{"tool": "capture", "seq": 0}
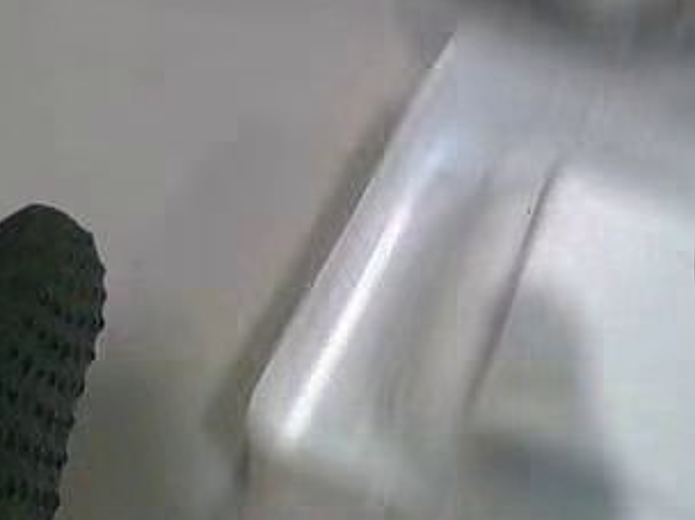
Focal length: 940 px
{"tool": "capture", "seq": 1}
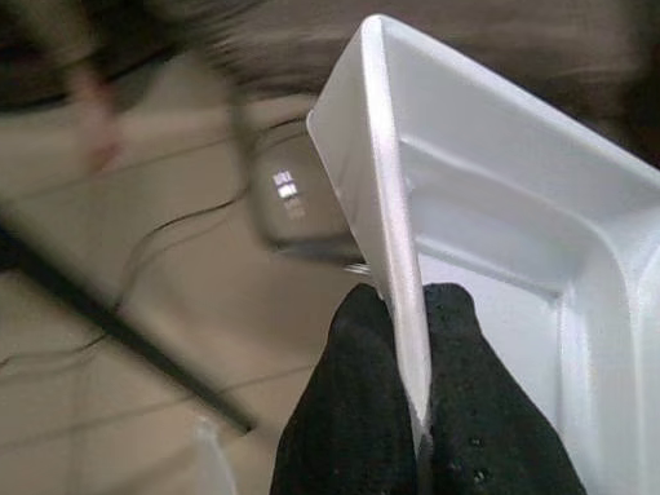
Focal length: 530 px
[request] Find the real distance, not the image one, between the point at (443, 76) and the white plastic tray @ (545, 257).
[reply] around 63 millimeters
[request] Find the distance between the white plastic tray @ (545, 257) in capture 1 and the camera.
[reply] around 144 millimeters
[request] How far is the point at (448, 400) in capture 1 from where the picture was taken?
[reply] around 63 millimeters
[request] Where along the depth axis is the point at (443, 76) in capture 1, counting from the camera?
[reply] around 109 millimeters
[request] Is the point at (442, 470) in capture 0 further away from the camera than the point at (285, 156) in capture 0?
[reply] no
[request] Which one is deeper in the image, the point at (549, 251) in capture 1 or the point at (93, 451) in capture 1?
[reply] the point at (93, 451) in capture 1
